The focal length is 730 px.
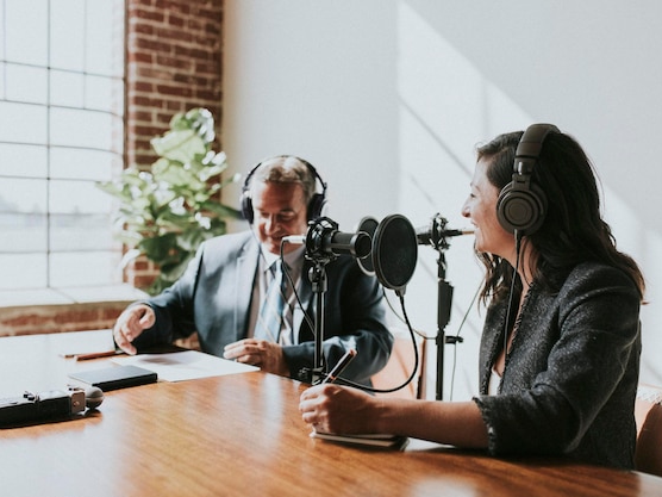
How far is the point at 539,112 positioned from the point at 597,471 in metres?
1.80

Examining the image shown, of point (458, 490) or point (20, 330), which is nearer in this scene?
point (458, 490)

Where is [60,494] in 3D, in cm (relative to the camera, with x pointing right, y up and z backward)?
(-39, -35, -106)

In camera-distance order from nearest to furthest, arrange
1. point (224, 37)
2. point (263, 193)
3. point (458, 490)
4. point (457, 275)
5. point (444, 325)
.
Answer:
1. point (458, 490)
2. point (444, 325)
3. point (263, 193)
4. point (457, 275)
5. point (224, 37)

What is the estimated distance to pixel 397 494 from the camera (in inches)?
41.2

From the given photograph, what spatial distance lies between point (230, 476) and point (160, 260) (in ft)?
9.30

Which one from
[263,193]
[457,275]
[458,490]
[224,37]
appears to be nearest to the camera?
[458,490]

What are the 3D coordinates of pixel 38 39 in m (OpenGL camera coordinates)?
(-1.63, 1.16, -4.11)

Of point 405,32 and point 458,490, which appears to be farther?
point 405,32

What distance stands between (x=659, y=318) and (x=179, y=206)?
2469 mm

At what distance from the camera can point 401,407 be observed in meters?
1.27

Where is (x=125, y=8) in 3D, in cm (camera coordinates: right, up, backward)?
(-121, 141, -435)

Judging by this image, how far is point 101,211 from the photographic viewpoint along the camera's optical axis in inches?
172

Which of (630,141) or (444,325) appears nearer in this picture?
(444,325)

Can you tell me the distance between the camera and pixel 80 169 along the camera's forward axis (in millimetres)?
4268

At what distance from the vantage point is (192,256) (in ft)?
12.6

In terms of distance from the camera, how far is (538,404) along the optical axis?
121 cm

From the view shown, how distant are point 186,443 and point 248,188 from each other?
3.91 feet

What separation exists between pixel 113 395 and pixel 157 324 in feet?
1.95

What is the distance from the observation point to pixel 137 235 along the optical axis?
3.99 m

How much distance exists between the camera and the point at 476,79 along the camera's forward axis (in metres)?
2.94

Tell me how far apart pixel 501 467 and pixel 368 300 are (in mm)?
1079

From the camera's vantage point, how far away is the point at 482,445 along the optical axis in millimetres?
1227
